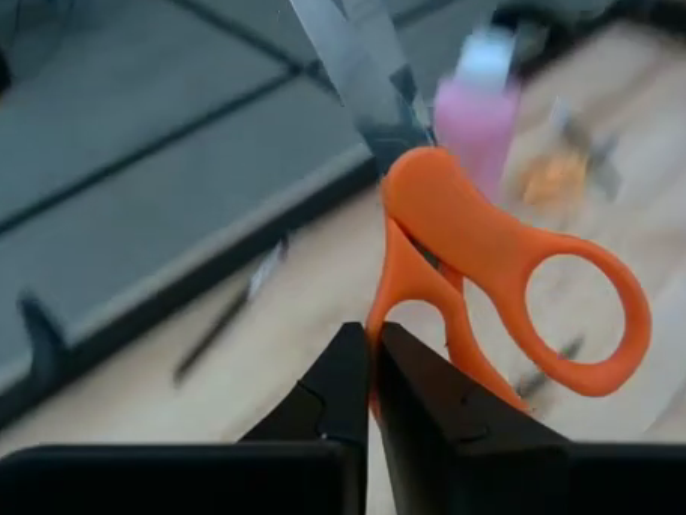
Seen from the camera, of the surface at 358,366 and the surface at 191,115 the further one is the surface at 191,115.
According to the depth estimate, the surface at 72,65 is 2.4 meters from the camera.
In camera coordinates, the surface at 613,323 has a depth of 0.3 meters.
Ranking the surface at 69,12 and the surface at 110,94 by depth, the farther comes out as the surface at 69,12.
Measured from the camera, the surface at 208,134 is 2.0 meters away.
